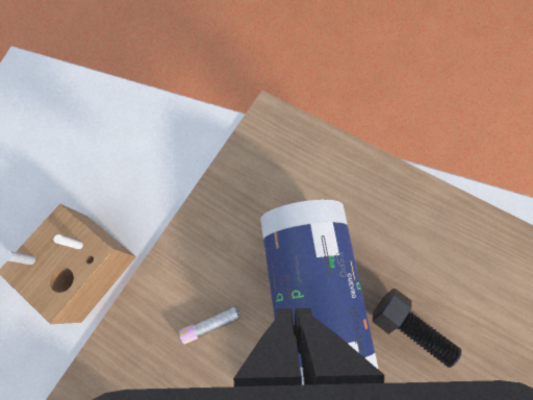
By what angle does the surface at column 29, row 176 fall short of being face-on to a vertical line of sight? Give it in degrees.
approx. 0°
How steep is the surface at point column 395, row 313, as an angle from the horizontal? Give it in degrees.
approx. 0°
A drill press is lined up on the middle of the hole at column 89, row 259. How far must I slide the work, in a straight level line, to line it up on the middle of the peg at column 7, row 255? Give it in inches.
approx. 1.7 inches
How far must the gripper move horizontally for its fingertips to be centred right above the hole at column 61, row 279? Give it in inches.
approx. 6.4 inches
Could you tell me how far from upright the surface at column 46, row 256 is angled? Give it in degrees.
approx. 90°
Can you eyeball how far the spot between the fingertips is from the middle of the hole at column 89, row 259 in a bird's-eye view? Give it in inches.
approx. 5.8 inches
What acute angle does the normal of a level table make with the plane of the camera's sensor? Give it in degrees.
approx. 72°
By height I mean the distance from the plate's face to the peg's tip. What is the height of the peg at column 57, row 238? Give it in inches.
approx. 1.0 inches
